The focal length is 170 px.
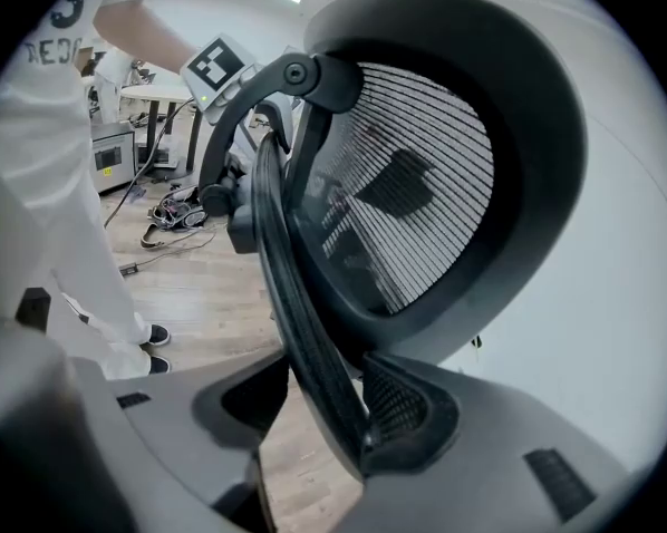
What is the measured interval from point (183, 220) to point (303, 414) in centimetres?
152.2

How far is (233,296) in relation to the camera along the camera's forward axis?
969 millimetres

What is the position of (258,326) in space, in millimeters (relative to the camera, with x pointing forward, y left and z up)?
(966, 473, -379)

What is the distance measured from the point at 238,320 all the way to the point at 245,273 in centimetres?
35.1

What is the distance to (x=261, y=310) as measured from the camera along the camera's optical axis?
1.039 meters

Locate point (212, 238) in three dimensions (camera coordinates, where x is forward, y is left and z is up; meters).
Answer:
(1.084, 0.912, 0.216)

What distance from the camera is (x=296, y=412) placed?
79.7 centimetres

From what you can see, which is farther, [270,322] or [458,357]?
[270,322]

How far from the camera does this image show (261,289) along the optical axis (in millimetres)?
1127

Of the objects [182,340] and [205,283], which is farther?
[205,283]

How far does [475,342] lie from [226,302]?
4.490 feet

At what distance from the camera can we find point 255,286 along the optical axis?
43.83 inches

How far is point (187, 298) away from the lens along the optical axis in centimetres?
77.5

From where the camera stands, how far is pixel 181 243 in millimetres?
899

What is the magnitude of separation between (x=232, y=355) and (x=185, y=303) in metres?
0.402

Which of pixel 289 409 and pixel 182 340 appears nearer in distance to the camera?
pixel 182 340

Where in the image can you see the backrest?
(404, 195)

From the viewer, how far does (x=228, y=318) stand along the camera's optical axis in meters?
0.875
